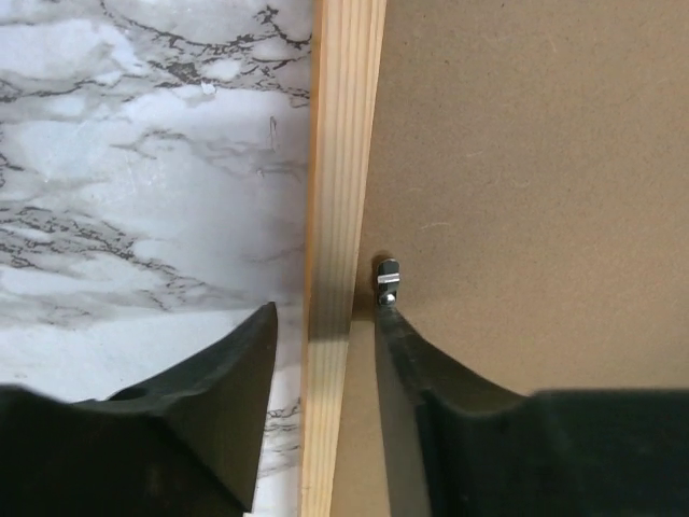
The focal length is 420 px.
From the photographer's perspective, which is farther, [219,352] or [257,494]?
[257,494]

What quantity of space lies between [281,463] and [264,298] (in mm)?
107

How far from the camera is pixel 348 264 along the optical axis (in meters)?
0.14

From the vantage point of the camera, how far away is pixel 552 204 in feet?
0.48

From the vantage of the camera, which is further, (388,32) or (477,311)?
(477,311)

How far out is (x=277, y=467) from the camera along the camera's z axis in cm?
21.6

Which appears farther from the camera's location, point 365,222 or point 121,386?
point 121,386

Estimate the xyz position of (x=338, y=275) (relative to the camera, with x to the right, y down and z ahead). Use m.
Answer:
(-0.003, 0.004, 0.137)

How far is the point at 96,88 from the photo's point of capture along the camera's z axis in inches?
4.27

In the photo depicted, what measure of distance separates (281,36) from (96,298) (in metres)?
0.10

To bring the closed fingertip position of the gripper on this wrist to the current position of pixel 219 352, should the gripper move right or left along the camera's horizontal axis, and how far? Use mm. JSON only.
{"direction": "left", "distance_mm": 23}

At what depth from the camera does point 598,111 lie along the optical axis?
0.13 meters

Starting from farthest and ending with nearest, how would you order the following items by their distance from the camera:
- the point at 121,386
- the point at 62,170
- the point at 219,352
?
the point at 121,386 → the point at 62,170 → the point at 219,352

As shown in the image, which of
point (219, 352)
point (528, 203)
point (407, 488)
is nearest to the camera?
point (407, 488)

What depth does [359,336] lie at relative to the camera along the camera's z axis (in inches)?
6.54

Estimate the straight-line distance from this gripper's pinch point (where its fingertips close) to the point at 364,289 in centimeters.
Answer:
1.6

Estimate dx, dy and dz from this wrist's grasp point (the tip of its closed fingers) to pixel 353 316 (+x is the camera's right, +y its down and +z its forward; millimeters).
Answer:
(9, 1, 10)

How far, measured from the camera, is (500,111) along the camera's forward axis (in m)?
0.12

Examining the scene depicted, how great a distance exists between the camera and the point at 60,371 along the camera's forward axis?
156mm

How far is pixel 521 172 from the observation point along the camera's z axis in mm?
138

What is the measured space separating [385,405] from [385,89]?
85 mm

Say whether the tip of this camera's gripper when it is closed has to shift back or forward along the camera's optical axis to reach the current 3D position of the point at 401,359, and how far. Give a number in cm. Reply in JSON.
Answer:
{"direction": "back", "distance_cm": 5.6}

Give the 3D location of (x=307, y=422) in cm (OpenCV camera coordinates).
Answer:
(-1.7, 6.6, 17.6)

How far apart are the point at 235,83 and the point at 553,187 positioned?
0.355 feet

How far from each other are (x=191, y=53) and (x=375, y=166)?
58mm

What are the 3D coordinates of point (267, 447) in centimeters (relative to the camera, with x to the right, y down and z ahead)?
(-3.9, 9.0, 20.5)

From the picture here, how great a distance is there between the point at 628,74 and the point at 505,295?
0.275 ft
